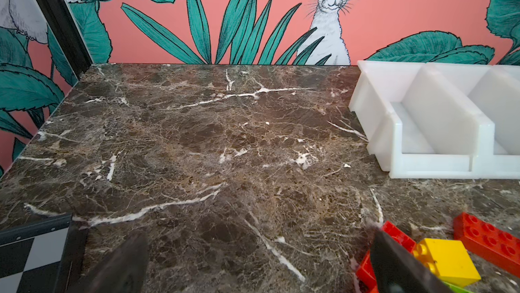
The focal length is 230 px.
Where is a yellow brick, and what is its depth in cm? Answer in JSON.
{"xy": [443, 255], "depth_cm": 22.8}
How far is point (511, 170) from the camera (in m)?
0.308
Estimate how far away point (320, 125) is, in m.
0.389
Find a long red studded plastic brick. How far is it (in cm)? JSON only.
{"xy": [486, 241], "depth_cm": 25.1}
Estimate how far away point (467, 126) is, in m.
0.301
